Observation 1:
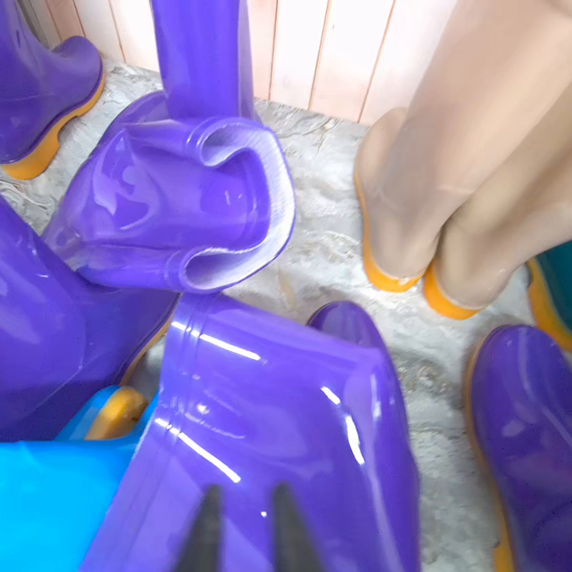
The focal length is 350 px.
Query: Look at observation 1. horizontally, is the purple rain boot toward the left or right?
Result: left
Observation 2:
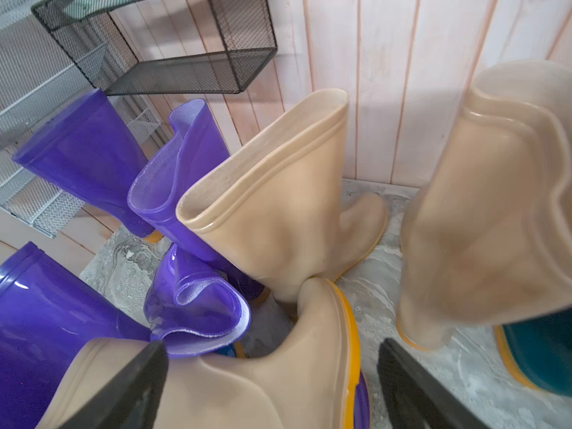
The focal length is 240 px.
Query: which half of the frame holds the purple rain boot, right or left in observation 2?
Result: left
